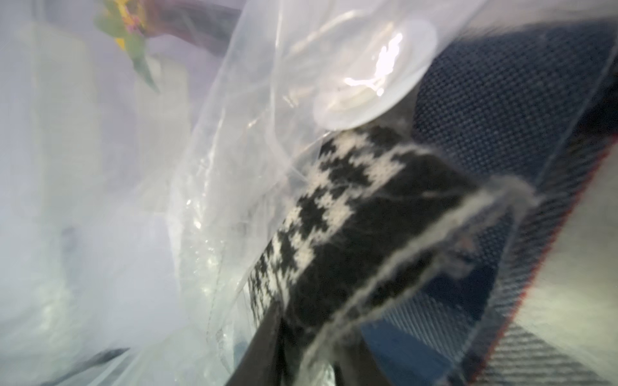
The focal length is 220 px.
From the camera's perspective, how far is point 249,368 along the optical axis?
61 mm

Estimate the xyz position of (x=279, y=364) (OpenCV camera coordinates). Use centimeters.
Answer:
(-0.9, 6.0, 8.0)

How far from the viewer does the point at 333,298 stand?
0.259ft

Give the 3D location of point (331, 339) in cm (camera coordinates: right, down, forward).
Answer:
(0.9, 4.6, 7.1)

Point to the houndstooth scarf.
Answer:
[333,217]

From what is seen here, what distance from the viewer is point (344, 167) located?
0.085m

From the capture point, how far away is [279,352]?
0.081 metres

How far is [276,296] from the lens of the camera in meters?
0.075

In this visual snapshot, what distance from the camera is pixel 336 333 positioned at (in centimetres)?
7.2

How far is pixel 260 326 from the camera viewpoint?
7.8 centimetres

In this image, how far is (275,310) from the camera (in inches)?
3.36
